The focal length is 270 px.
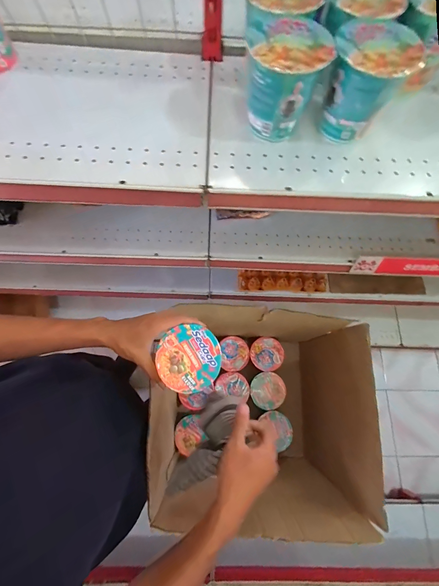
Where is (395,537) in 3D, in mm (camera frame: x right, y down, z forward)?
(712, 990, 1082)

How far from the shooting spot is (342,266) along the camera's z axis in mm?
627

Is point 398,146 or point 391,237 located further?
point 391,237

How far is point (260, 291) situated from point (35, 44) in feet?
2.469

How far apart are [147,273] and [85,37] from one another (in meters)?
0.561

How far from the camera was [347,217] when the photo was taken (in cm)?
63.2

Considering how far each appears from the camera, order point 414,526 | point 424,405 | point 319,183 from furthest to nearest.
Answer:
point 424,405 > point 414,526 > point 319,183

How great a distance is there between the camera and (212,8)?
411 millimetres

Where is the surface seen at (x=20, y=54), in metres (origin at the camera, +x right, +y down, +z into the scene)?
(-0.343, -0.412, 0.462)

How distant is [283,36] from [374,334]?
3.920ft

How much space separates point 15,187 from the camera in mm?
384

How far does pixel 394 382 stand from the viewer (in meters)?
1.366

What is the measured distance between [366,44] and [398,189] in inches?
7.39

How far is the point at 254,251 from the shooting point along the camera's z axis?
24.75 inches

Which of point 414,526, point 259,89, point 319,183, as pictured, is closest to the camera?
point 259,89

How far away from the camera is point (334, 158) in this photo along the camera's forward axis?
0.411 meters

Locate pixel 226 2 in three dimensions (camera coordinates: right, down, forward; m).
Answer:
(0.011, -0.460, 0.423)

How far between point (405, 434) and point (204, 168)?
1.541 meters

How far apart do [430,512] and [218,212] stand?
4.797ft

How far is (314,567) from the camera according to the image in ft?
2.676

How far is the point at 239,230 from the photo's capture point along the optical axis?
64.4 centimetres

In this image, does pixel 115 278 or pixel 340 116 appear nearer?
pixel 340 116
